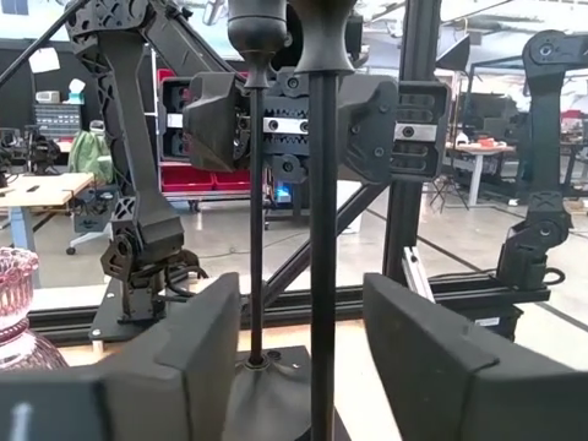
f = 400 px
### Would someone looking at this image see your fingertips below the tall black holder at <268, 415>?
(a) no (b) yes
(a)

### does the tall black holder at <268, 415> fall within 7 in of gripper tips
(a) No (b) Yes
(b)

